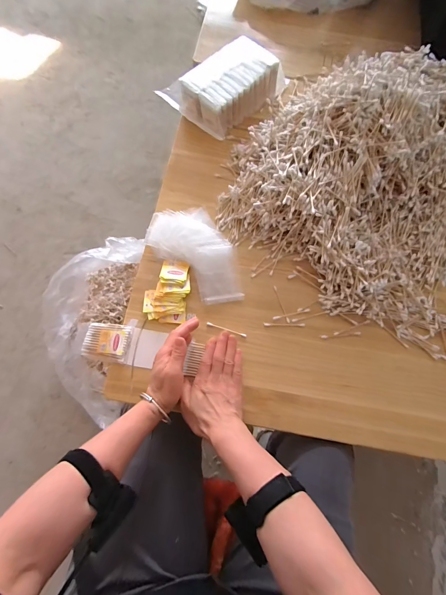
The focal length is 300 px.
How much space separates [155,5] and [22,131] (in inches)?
34.80

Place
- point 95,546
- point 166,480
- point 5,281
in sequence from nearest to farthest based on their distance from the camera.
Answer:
point 95,546, point 166,480, point 5,281

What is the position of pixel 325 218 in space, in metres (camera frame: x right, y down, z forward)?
(0.167, -0.129, 0.484)

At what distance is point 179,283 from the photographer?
499 mm

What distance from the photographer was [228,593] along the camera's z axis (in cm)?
37.7

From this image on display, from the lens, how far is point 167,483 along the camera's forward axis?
436 mm

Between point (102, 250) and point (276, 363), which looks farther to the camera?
point (102, 250)

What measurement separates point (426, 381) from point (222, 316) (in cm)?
33.2

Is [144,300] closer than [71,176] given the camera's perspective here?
Yes

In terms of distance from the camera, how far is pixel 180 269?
0.51 metres

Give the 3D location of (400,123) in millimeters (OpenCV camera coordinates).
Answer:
(282, -275, 469)

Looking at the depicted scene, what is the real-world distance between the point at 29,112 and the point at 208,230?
117.6cm

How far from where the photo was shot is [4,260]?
1.03m

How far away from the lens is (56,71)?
4.401 ft

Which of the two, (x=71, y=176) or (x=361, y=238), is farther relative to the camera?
(x=71, y=176)

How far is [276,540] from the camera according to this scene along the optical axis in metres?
0.29

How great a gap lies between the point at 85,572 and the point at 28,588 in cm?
16.8

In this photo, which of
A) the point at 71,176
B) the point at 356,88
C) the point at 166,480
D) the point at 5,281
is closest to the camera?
the point at 166,480

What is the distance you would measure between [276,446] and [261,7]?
0.98 meters

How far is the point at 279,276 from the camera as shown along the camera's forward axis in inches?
20.38

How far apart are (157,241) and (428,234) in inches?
18.68

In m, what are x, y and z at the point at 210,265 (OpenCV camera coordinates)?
(-0.021, -0.056, 0.510)

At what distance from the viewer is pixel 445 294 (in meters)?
0.50
